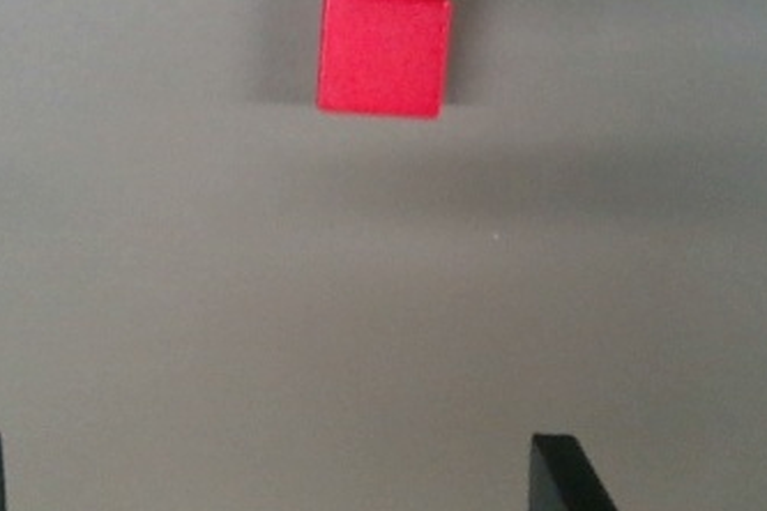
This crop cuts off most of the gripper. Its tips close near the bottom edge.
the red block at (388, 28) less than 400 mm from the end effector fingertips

yes

